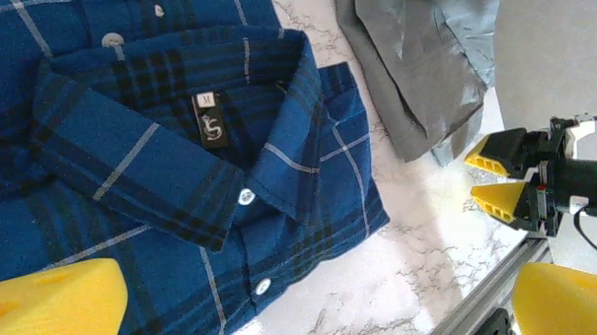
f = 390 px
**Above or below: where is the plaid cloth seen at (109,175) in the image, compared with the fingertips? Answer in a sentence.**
The plaid cloth seen at (109,175) appears above the fingertips in the image.

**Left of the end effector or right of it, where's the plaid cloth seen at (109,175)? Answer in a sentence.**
In the photo, the plaid cloth seen at (109,175) is found to the left of the gripper.

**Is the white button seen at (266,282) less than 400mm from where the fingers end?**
Yep

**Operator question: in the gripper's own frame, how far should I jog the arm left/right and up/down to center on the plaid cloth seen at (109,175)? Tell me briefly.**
It's 105mm left and 28mm down.

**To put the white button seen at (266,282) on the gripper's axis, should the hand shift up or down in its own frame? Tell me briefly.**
It's down in the gripper's frame.

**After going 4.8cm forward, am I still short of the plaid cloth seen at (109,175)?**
Yep

